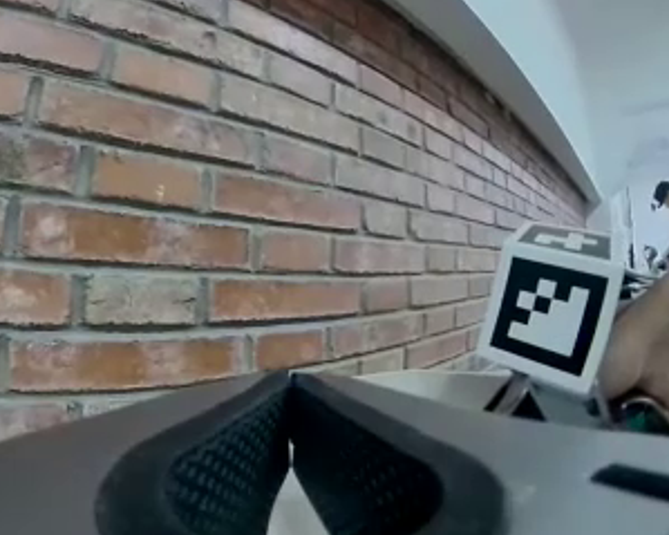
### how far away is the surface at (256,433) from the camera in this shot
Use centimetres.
9.0 centimetres

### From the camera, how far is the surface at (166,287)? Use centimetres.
30.9 centimetres

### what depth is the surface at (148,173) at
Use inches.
11.4 inches

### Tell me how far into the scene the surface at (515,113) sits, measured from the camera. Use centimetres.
99.3 centimetres

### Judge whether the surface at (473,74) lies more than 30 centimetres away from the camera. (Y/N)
Y

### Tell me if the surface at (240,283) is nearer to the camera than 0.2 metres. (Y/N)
N

